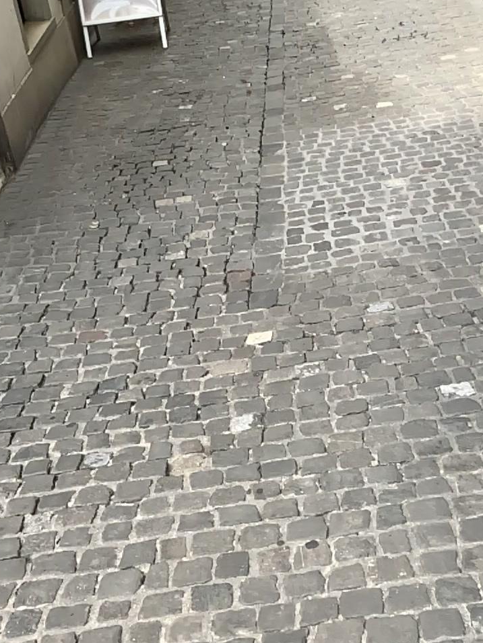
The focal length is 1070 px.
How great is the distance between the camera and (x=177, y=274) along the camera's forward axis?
4426mm

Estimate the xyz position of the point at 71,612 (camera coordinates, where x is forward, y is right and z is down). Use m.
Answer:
(2.51, -0.39, 0.67)

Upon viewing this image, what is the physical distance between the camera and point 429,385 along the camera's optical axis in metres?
3.24

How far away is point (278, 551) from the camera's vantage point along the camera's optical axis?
259 cm

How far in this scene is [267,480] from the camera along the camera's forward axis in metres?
2.88

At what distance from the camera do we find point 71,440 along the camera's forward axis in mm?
3275

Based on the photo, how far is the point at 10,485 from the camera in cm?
308

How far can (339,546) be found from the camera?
101 inches

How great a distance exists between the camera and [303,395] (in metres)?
3.31

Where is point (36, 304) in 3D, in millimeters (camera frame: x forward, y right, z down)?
(4336, -815, -68)

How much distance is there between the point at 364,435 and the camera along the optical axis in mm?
3022
